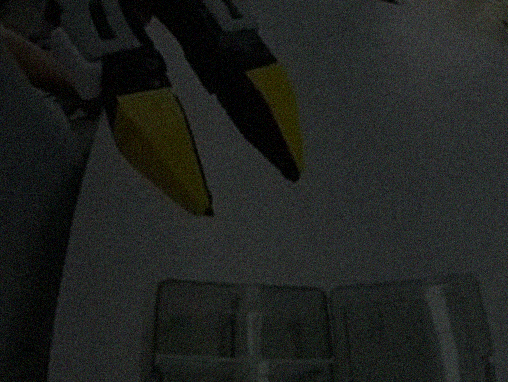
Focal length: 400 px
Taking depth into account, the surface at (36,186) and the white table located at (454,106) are 55.7 cm apart.
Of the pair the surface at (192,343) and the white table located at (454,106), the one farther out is the white table located at (454,106).
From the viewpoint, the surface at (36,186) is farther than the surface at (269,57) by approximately 12.6 cm.
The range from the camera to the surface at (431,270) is 35.5 cm.
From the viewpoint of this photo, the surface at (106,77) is 13.4 cm away.
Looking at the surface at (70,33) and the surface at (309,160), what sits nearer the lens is the surface at (70,33).
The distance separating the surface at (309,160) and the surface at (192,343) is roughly 21.8 cm.
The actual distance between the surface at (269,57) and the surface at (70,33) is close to 8.5 cm.
